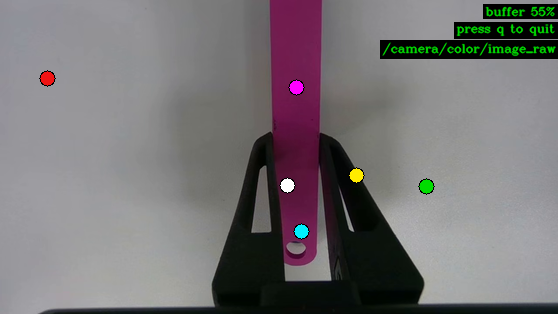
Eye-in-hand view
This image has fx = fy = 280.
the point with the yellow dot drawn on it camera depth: 9.8 cm.
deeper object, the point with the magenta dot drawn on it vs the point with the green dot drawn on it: The point with the green dot drawn on it.
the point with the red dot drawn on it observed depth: 13.1 cm.
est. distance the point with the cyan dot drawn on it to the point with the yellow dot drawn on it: 4.3 cm.
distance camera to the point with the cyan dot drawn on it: 12.7 cm.
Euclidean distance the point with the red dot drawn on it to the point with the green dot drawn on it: 18.6 cm.
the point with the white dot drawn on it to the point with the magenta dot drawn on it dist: 4.1 cm.
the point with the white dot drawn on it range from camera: 12.0 cm.
